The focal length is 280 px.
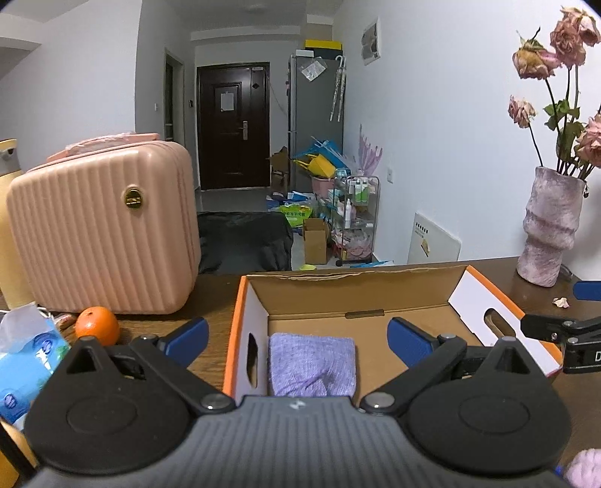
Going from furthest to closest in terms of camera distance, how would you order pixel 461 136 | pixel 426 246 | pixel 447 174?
pixel 426 246
pixel 447 174
pixel 461 136

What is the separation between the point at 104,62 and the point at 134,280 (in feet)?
8.953

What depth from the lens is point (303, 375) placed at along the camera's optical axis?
238 mm

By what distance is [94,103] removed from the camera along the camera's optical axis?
1.822 m

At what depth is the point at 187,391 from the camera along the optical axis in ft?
0.205

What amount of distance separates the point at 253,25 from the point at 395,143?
11.323ft

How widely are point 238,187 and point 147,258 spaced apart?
4.509m

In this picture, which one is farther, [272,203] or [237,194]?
[237,194]

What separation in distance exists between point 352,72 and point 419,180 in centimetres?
153.8

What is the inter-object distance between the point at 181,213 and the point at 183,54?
13.489 ft

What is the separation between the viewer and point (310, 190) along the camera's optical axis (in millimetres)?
2905

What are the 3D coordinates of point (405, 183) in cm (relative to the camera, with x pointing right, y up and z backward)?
(62.7, 39.7, -154.1)

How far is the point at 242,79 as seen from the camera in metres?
3.831

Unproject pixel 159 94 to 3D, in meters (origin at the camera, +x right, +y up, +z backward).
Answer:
(-1.554, 1.740, -2.502)

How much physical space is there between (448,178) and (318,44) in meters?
2.337

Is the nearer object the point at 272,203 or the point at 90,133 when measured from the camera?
the point at 90,133

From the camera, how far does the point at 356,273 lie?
362 millimetres

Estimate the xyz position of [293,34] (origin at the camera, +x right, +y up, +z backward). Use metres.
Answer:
(-0.089, 3.346, -3.400)

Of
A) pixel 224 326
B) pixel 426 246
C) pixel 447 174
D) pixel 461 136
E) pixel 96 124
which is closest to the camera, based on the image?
pixel 224 326

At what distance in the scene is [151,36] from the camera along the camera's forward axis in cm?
193.5

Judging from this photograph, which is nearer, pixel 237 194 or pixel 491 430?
pixel 491 430

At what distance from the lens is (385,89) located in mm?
1642

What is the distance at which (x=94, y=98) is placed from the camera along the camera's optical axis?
180.5 centimetres
